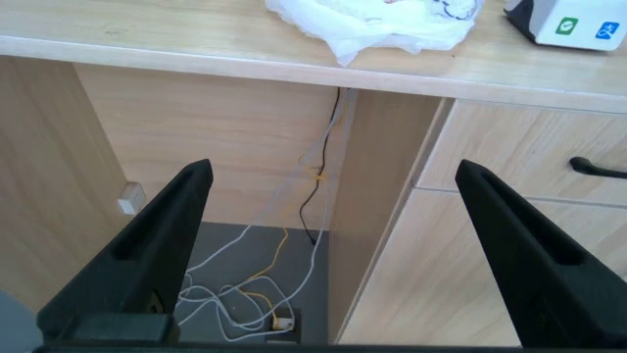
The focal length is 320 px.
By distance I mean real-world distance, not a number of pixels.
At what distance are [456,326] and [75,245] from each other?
1023 millimetres

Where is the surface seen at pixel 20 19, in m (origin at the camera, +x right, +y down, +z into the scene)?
(-0.293, -0.164, 0.327)

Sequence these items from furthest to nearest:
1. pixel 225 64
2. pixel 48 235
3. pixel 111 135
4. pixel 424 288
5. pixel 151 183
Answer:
pixel 151 183, pixel 111 135, pixel 48 235, pixel 424 288, pixel 225 64

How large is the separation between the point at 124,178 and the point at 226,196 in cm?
34.9

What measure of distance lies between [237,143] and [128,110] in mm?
320

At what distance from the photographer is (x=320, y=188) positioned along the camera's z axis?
1.148 meters

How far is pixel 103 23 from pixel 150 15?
4.9 cm

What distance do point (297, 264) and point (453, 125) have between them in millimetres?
966

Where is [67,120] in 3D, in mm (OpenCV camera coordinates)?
(-644, -166, 850)

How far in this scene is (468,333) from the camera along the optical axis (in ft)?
2.606

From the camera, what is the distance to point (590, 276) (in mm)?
79

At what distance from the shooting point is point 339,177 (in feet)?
3.598

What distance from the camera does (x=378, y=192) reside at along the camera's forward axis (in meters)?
0.586

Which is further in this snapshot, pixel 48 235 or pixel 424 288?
pixel 48 235

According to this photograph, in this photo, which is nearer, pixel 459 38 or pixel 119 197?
pixel 459 38

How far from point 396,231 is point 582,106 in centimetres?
26.9

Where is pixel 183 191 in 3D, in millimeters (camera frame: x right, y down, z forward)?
(-43, 3, 109)

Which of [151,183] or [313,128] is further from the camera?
[151,183]

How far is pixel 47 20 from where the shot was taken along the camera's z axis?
0.330 metres

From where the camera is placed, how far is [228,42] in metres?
0.328

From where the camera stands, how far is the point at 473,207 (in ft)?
0.400

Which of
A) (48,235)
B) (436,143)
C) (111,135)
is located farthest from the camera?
(111,135)

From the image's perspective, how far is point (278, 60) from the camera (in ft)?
1.016
